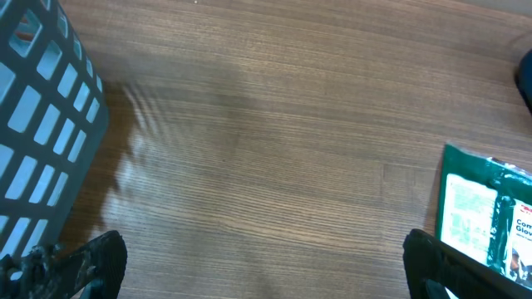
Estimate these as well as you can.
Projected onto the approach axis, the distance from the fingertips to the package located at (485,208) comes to 0.167 meters.
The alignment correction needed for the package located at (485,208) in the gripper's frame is 0.242 meters to the right and 0.116 meters down.
